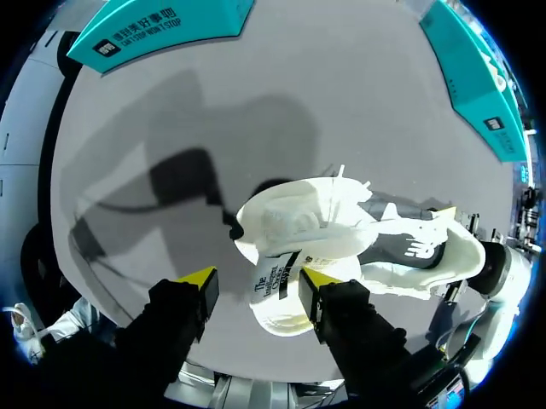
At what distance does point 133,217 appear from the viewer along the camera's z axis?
0.733ft

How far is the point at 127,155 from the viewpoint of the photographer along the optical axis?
0.215m

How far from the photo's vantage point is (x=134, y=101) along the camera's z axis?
20.6cm

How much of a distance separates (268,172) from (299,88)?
0.116m

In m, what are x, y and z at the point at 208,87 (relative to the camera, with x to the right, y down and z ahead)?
(-0.078, -0.157, 0.197)

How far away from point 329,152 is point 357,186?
0.050 meters

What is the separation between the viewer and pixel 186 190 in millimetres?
212

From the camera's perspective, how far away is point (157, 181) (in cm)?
21.4

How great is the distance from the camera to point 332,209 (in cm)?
17.8

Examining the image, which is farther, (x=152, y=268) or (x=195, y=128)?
(x=152, y=268)

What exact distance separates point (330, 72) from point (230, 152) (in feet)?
0.571

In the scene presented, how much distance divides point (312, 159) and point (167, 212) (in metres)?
0.197

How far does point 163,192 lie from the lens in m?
0.215

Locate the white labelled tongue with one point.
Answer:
[278, 280]

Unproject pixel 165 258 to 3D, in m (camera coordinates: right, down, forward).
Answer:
(-0.148, 0.079, 0.225)

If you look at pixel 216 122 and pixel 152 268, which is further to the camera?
pixel 152 268

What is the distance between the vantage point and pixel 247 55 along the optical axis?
18.8 cm

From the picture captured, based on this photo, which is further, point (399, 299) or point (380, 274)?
point (399, 299)
